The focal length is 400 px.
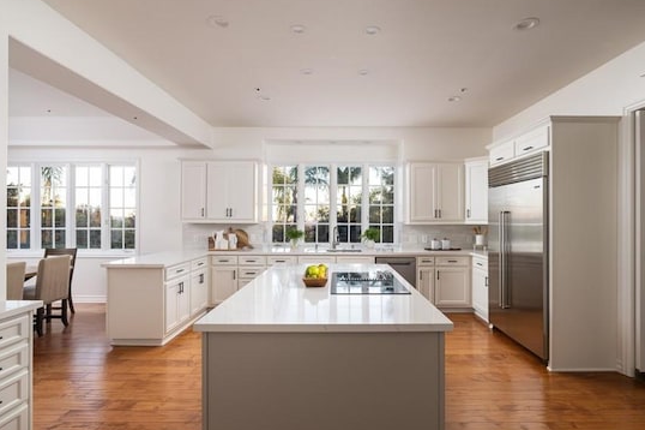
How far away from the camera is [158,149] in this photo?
6359 millimetres

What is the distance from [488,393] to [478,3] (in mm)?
2789

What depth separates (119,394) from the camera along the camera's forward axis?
10.1ft

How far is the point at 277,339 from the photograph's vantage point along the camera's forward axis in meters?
1.84

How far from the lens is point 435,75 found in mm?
3874

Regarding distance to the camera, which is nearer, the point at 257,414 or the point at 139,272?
the point at 257,414

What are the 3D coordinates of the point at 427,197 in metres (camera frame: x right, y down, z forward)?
(1.59, -0.26, 5.94)

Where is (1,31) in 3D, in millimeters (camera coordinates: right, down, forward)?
(-1825, -1042, 2354)

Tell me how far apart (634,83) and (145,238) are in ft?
21.0

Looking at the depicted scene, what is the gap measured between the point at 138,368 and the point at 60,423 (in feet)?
3.20

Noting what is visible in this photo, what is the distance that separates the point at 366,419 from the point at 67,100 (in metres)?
5.40

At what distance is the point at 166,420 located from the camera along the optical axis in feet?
8.73

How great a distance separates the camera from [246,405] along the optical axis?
1.83 meters

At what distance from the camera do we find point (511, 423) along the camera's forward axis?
255cm

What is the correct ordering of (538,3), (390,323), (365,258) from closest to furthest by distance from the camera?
1. (390,323)
2. (538,3)
3. (365,258)

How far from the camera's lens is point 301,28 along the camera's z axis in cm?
294

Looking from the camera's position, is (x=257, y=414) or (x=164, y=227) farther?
(x=164, y=227)

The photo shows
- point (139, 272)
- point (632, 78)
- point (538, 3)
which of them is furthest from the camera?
point (139, 272)

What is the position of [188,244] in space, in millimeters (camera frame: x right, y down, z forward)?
(-2087, 462, 6319)

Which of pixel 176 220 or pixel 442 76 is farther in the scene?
pixel 176 220

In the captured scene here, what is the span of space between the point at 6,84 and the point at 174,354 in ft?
8.79

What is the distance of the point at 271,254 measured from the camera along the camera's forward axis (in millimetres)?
5657

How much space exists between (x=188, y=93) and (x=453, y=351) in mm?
3984
